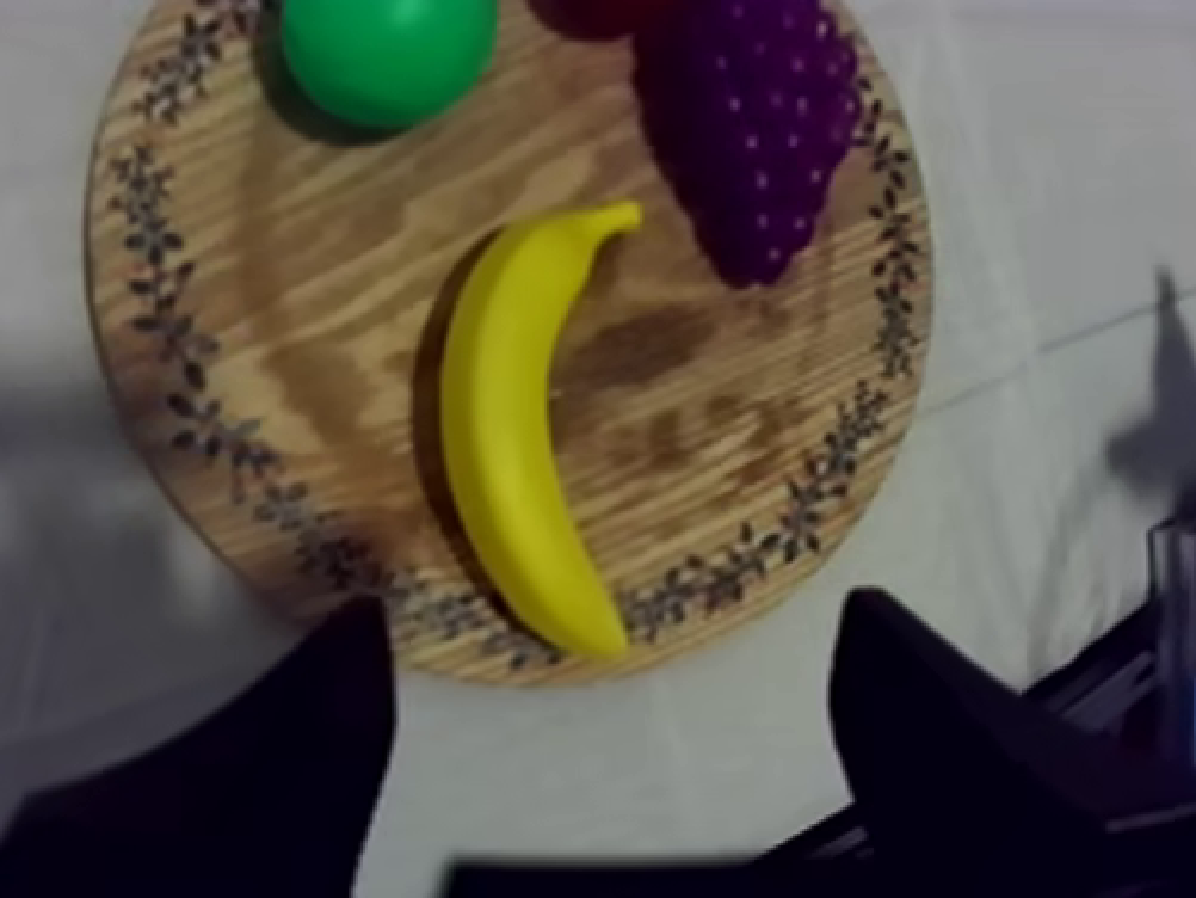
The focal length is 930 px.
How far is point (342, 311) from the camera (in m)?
0.296
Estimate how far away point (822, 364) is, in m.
0.363
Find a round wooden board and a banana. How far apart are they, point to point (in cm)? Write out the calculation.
Round wooden board: pixel (287, 235), depth ≈ 28.5 cm
Banana: pixel (531, 273), depth ≈ 28.8 cm
Difference in the image plane ≈ 8.2 cm
Depth difference = 28.8 - 28.5 = 0.3 cm
Distance = sqrt(difference in the image plane^2 + depth difference^2) = sqrt(8.2^2 + 0.3^2) = 8.2 cm
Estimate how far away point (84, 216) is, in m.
0.257
